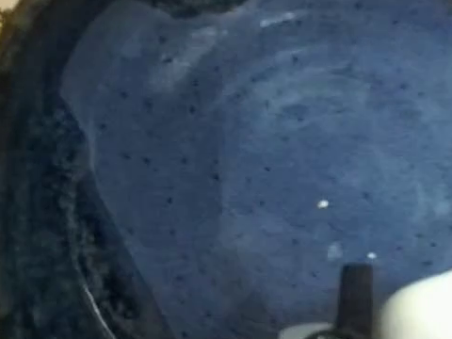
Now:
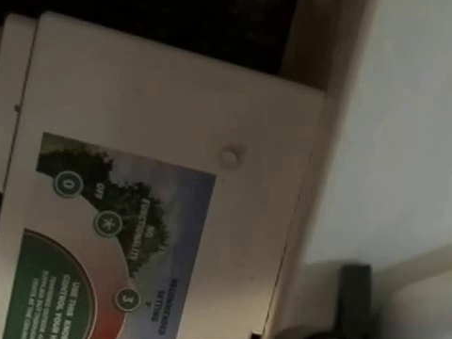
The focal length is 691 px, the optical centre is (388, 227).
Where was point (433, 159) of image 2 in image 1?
out of view
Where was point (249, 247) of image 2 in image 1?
out of view
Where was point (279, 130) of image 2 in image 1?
out of view
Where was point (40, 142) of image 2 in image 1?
out of view
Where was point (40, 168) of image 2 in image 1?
out of view
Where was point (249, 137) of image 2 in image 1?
out of view
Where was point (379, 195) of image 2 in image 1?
out of view
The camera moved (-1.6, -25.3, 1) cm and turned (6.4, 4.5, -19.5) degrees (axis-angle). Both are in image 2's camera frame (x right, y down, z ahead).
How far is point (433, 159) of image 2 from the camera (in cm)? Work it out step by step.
Same point in image 1: out of view, so can't triangulate
Depth ≈ 16.1 cm
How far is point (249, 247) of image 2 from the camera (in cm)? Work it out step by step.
Same point in image 1: out of view, so can't triangulate
Depth ≈ 33.3 cm
